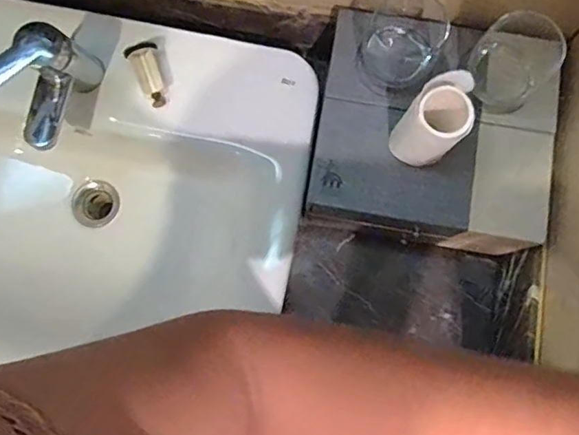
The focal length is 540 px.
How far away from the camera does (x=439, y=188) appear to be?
57.0 centimetres

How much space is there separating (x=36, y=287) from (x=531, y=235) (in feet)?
1.973

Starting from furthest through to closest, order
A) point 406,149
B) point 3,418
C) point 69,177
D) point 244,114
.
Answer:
point 69,177
point 244,114
point 406,149
point 3,418

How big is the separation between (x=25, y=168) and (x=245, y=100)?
291 millimetres

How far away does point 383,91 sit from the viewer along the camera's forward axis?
58.0 centimetres

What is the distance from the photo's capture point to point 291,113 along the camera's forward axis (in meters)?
0.628

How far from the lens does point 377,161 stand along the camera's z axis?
1.896ft

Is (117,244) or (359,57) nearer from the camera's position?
(359,57)

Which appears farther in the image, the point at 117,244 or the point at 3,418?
the point at 117,244

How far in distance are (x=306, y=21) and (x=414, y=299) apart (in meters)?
0.363

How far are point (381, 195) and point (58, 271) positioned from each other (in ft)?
1.436

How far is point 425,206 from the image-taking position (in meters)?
0.566

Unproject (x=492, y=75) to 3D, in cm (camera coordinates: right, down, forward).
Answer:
(21.6, -15.1, 57.2)

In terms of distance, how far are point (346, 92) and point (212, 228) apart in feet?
0.766

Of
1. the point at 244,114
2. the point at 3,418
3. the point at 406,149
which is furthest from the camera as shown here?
the point at 244,114

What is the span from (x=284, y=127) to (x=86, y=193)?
28.8cm

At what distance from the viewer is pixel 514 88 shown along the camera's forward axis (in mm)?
567

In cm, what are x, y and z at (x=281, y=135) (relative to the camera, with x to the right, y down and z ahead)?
(-0.9, -9.7, 63.6)

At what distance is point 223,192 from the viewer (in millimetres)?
647

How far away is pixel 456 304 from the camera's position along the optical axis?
670 mm

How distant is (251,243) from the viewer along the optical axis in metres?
0.627

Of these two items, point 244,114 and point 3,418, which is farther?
point 244,114

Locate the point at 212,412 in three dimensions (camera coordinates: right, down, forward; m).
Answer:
(-0.040, 0.101, 0.284)
